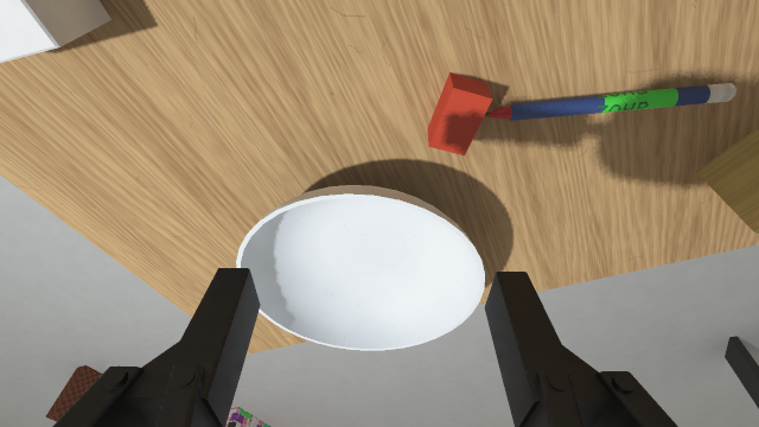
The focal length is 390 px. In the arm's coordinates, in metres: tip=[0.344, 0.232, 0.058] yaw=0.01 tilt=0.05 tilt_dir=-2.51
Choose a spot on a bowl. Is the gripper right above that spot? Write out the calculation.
Bowl: pixel (362, 268)
Where the gripper would land: (386, 93)
Offset right in the image ~ -0.015 m
Offset up in the image ~ -0.153 m
Image right, in the arm's axes = (cos(yaw), sin(yaw)) = (cos(0.01), sin(0.01)) = (1.000, 0.010)
Image up, in the arm's axes = (-sin(yaw), cos(yaw)) = (-0.010, 1.000)
Move = offset right * image right + offset up * image up = -0.015 * (1.000, 0.010) + (-0.153) * (-0.010, 1.000) = (-0.013, -0.153) m
New position = tip + move = (0.344, 0.232) + (-0.013, -0.153) = (0.331, 0.079) m
Length of the move = sqrt((-0.013)**2 + (-0.153)**2) = 0.154 m
Lined up (within 0.02 m)? 0.154 >= 0.02, so no
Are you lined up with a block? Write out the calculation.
Block: pixel (458, 114)
Where the gripper would land: (386, 93)
Offset right in the image ~ 0.040 m
Offset up in the image ~ -0.001 m
Image right, in the arm's axes = (cos(yaw), sin(yaw)) = (cos(0.01), sin(0.01)) = (1.000, 0.010)
Image up, in the arm's axes = (-sin(yaw), cos(yaw)) = (-0.010, 1.000)
Move = offset right * image right + offset up * image up = 0.040 * (1.000, 0.010) + (-0.001) * (-0.010, 1.000) = (0.040, -0.001) m
New position = tip + move = (0.344, 0.232) + (0.040, -0.001) = (0.384, 0.231) m
Length of the move = sqrt(0.040**2 + (-0.001)**2) = 0.040 m
Lined up (within 0.02 m)? 0.040 >= 0.02, so no
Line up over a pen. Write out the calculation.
Pen: pixel (616, 102)
Where the gripper would land: (386, 93)
Offset right in the image ~ 0.127 m
Offset up in the image ~ 0.004 m
Image right, in the arm's axes = (cos(yaw), sin(yaw)) = (cos(0.01), sin(0.01)) = (1.000, 0.010)
Image up, in the arm's axes = (-sin(yaw), cos(yaw)) = (-0.010, 1.000)
Move = offset right * image right + offset up * image up = 0.127 * (1.000, 0.010) + 0.004 * (-0.010, 1.000) = (0.127, 0.005) m
New position = tip + move = (0.344, 0.232) + (0.127, 0.005) = (0.471, 0.237) m
Length of the move = sqrt(0.127**2 + 0.005**2) = 0.127 m
Lined up already (within 0.02 m)? 0.127 >= 0.02, so no
